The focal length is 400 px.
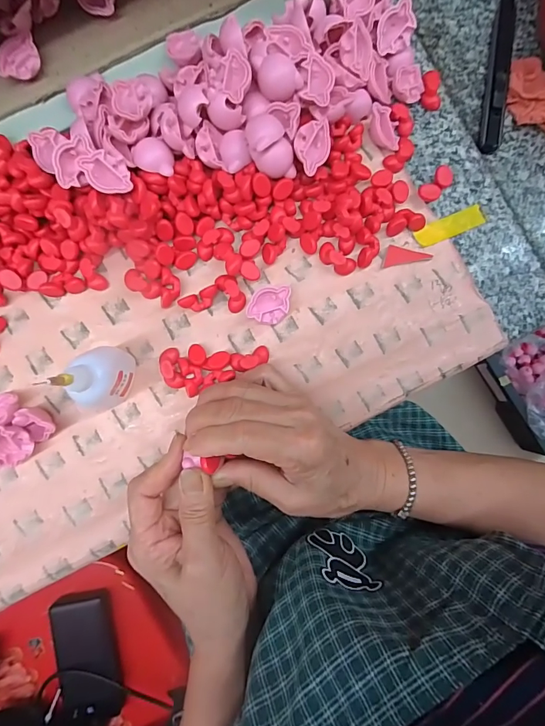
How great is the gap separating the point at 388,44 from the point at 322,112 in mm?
91

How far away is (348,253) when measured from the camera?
12.71 inches

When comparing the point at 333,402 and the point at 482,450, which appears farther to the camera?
the point at 482,450

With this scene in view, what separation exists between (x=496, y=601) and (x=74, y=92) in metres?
0.433

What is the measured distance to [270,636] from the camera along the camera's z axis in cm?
24.6

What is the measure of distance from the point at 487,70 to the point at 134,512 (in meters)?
0.456

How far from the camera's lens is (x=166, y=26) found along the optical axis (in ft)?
1.050

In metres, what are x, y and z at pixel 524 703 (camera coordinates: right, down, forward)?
(0.106, 0.143, 0.168)

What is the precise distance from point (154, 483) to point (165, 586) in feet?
0.207

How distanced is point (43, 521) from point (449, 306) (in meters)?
0.362

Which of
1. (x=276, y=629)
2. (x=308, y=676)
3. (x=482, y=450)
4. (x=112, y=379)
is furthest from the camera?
(x=482, y=450)

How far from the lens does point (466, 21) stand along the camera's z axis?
1.154 ft

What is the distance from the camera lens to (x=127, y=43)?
1.057 feet

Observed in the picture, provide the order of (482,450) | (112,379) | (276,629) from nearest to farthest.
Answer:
(276,629), (112,379), (482,450)

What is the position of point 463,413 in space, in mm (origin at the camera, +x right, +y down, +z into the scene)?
(516, 137, 1083)

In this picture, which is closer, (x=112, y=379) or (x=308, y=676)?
(x=308, y=676)

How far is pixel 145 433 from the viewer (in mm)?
320

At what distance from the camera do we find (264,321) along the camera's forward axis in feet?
1.019

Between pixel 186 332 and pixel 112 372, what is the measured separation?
68 mm

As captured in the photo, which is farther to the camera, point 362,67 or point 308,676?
point 362,67

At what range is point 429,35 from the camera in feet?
1.152

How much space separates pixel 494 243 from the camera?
1.091 ft

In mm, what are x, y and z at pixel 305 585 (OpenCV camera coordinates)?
(21, 140, 254)
